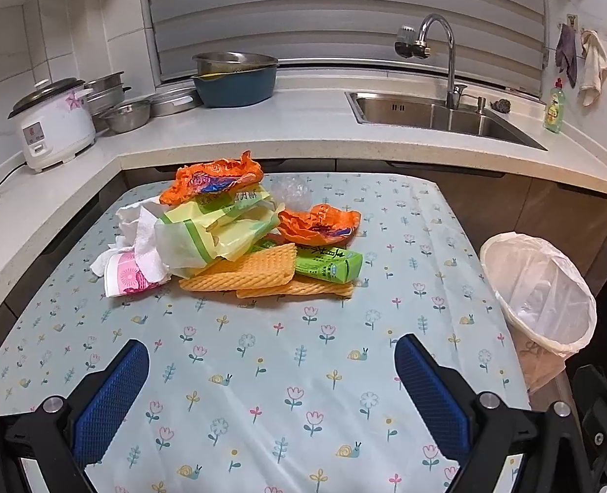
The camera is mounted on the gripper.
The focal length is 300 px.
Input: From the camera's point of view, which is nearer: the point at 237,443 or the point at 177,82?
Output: the point at 237,443
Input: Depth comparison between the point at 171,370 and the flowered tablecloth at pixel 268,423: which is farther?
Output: the point at 171,370
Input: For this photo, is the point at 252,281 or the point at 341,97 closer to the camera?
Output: the point at 252,281
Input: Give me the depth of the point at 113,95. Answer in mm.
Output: around 792 millimeters
